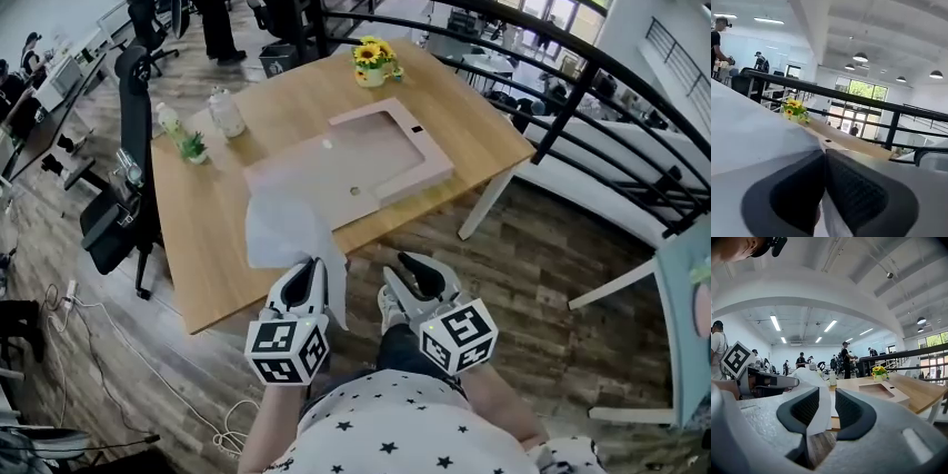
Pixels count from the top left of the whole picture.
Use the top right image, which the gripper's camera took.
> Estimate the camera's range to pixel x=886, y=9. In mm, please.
3269 mm
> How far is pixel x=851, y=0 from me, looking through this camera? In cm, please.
321.7 cm
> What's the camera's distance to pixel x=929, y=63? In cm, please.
567.5 cm
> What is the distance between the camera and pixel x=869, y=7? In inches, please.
131.8 in
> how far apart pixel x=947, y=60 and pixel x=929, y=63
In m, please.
0.866 m
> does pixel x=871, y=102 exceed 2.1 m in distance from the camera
No
